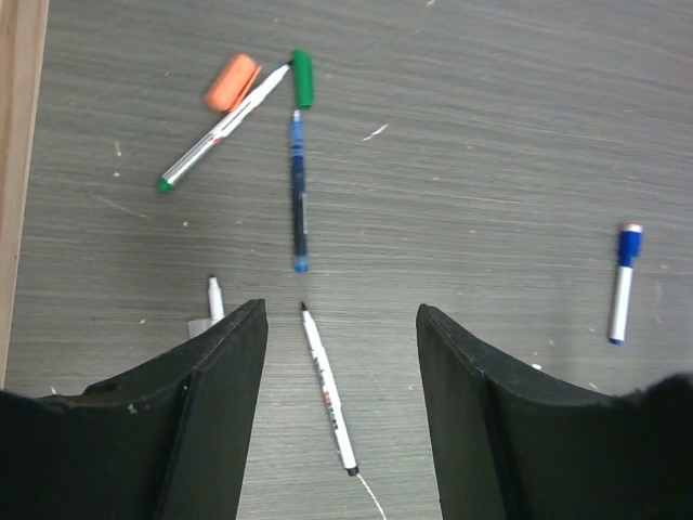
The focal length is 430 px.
How long is the orange cap near <232, 86> in reality in mm? No need to be exact. approximately 44 mm
What's the depth of the orange cap near <232, 86> in this frame in mm? No need to be exact. approximately 288 mm
The small blue pen cap near <631, 232> or the slim white pen near <330, 394>, which one's closer? the slim white pen
